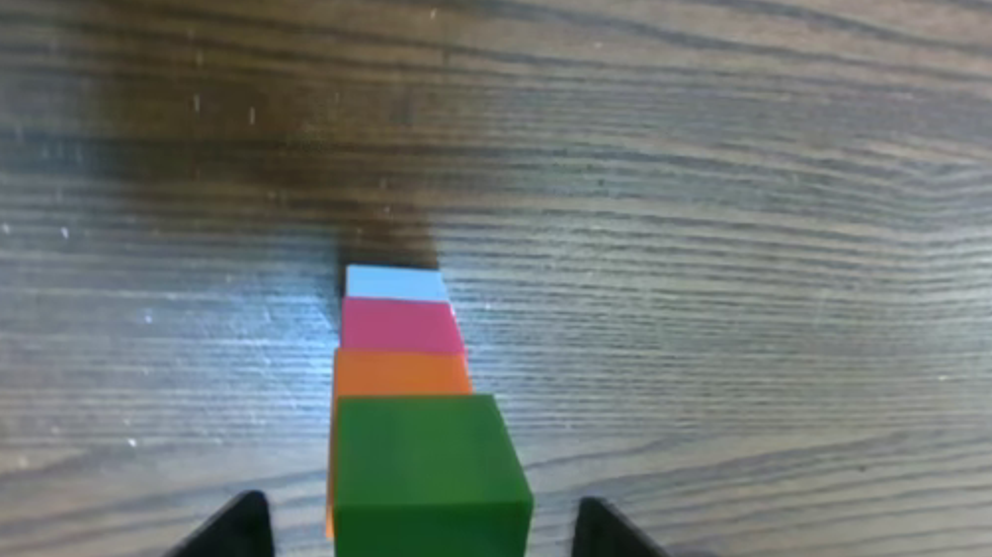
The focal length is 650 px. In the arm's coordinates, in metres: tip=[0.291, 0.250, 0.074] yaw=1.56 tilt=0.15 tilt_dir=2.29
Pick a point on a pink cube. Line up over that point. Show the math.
Pink cube: at (400, 324)
Where the gripper would land: (420, 528)
Offset right in the picture ≈ 0.000 m
Offset up in the picture ≈ 0.013 m
Picture right, in the arm's axes = (cos(yaw), sin(yaw)) = (cos(1.56), sin(1.56)) = (0.011, 1.000)
Picture up, in the arm's axes = (-sin(yaw), cos(yaw)) = (-1.000, 0.011)
Move = offset right × picture right + offset up × picture up = 0.000 × (0.011, 1.000) + 0.013 × (-1.000, 0.011) = (-0.013, 0.000) m
New position = tip + move = (0.291, 0.250) + (-0.013, 0.000) = (0.278, 0.250) m
Length of the move = √((-0.013)² + 0.000²) = 0.013 m
Lined up already (within 0.02 m)? 0.013 < 0.02, so yes
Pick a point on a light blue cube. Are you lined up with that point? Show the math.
Light blue cube: at (394, 283)
Where the gripper would land: (420, 528)
Offset right in the picture ≈ 0.001 m
Offset up in the picture ≈ 0.014 m
Picture right, in the arm's axes = (cos(yaw), sin(yaw)) = (cos(1.56), sin(1.56)) = (0.011, 1.000)
Picture up, in the arm's axes = (-sin(yaw), cos(yaw)) = (-1.000, 0.011)
Move = offset right × picture right + offset up × picture up = 0.001 × (0.011, 1.000) + 0.014 × (-1.000, 0.011) = (-0.014, 0.001) m
New position = tip + move = (0.291, 0.250) + (-0.014, 0.001) = (0.277, 0.251) m
Length of the move = √((-0.014)² + 0.001²) = 0.014 m
Lined up (within 0.02 m)? 0.014 < 0.02, so yes
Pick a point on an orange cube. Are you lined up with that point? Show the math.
Orange cube: at (400, 372)
Where the gripper would land: (420, 528)
Offset right in the picture ≈ -0.001 m
Offset up in the picture ≈ 0.013 m
Picture right, in the arm's axes = (cos(yaw), sin(yaw)) = (cos(1.56), sin(1.56)) = (0.011, 1.000)
Picture up, in the arm's axes = (-sin(yaw), cos(yaw)) = (-1.000, 0.011)
Move = offset right × picture right + offset up × picture up = -0.001 × (0.011, 1.000) + 0.013 × (-1.000, 0.011) = (-0.013, -0.001) m
New position = tip + move = (0.291, 0.250) + (-0.013, -0.001) = (0.278, 0.249) m
Length of the move = √((-0.013)² + (-0.001)²) = 0.013 m
Lined up (within 0.02 m)? 0.013 < 0.02, so yes
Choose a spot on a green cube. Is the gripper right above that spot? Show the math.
Green cube: at (425, 518)
Where the gripper would land: (420, 528)
Offset right in the picture ≈ -0.001 m
Offset up in the picture ≈ 0.012 m
Picture right, in the arm's axes = (cos(yaw), sin(yaw)) = (cos(1.56), sin(1.56)) = (0.011, 1.000)
Picture up, in the arm's axes = (-sin(yaw), cos(yaw)) = (-1.000, 0.011)
Move = offset right × picture right + offset up × picture up = -0.001 × (0.011, 1.000) + 0.012 × (-1.000, 0.011) = (-0.012, -0.001) m
New position = tip + move = (0.291, 0.250) + (-0.012, -0.001) = (0.279, 0.249) m
Length of the move = √((-0.012)² + (-0.001)²) = 0.012 m
Lined up (within 0.02 m)? 0.012 < 0.02, so yes
